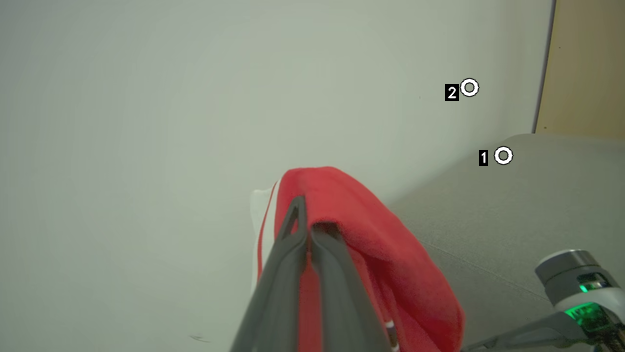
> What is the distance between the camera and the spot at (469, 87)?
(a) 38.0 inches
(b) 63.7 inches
a
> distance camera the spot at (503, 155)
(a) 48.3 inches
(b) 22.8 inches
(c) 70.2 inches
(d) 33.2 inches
d
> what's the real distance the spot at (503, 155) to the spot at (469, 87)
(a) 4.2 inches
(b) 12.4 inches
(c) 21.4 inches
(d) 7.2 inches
b
